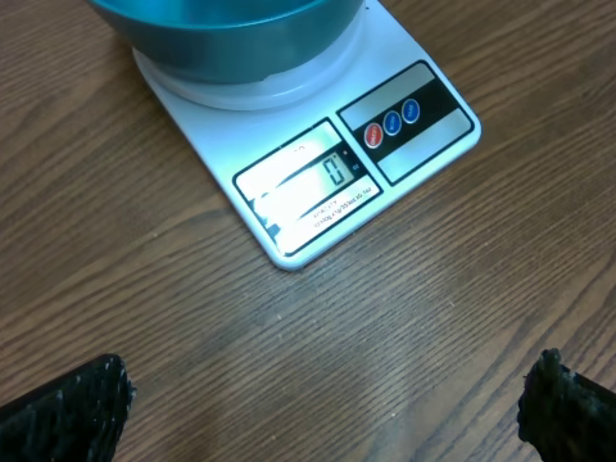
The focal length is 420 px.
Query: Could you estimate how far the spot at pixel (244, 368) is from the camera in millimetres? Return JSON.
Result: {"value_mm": 227}
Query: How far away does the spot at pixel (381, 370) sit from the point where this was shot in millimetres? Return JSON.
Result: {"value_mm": 224}
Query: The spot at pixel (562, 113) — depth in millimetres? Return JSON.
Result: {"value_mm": 267}
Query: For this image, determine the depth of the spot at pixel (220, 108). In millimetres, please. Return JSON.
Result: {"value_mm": 240}
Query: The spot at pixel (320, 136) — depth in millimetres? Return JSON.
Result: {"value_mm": 242}
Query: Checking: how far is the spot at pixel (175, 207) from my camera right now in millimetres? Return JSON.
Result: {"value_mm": 255}
